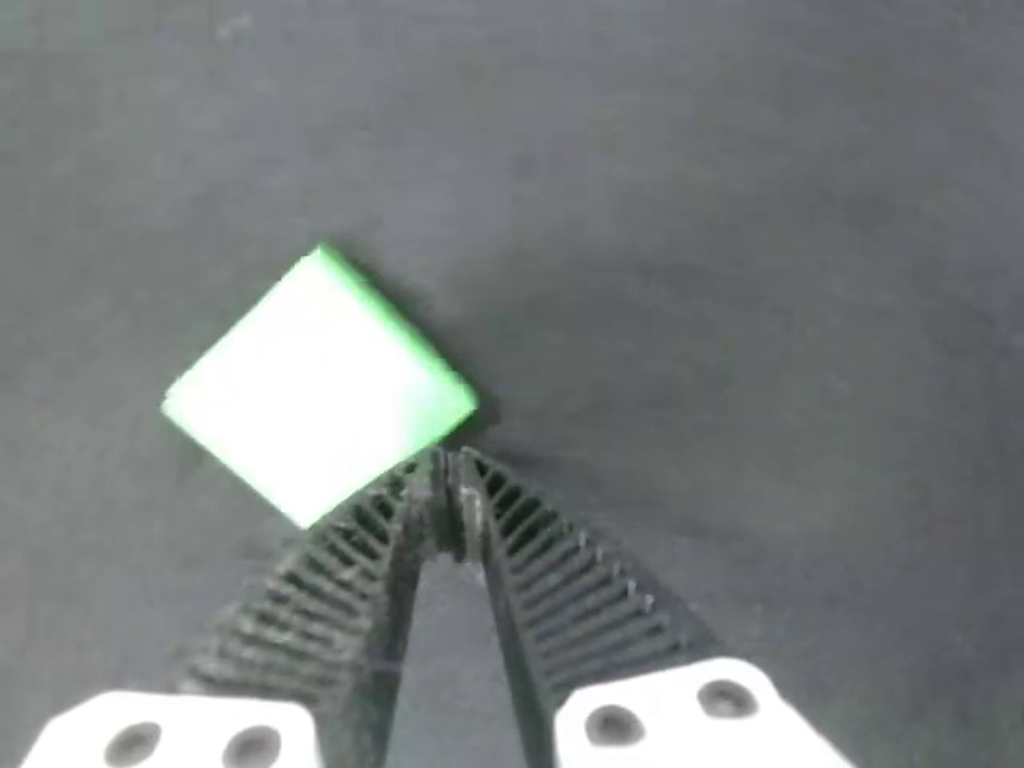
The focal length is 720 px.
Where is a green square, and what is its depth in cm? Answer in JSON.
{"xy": [322, 386], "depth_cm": 11.7}
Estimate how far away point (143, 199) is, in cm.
11.8
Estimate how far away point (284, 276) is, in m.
0.121
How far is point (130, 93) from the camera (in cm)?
11.5
